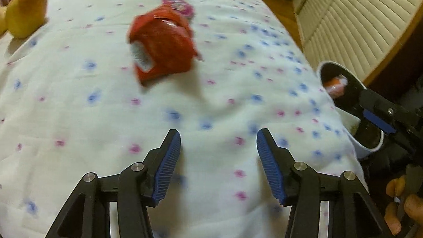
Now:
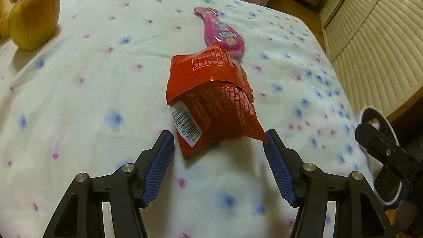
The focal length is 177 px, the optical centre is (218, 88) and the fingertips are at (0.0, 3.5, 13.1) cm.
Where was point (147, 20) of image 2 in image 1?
[117, 4]
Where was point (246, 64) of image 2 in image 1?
[195, 22]
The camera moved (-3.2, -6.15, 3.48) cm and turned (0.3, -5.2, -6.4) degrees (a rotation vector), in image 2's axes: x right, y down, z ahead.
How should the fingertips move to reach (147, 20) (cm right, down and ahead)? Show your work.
In image 1: (117, 4)
Lens distortion: too large to triangulate
Estimated depth ≈ 20.3 cm
Right of the camera ≈ -9.1 cm
Down from the camera ≈ -8.8 cm
From the fingertips = (right, down, depth) − fingertips = (-9.1, -8.8, 20.3) − (0.0, 3.5, 13.1) = (-9.1, -12.3, 7.2) cm
Between the fingers? no
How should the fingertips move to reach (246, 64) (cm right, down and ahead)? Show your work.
In image 1: (195, 22)
Lens distortion: too large to triangulate
Estimated depth ≈ 19.3 cm
Right of the camera ≈ 3.1 cm
Down from the camera ≈ -2.8 cm
From the fingertips = (right, down, depth) − fingertips = (3.1, -2.8, 19.3) − (0.0, 3.5, 13.1) = (3.1, -6.3, 6.2) cm
Between the fingers? no
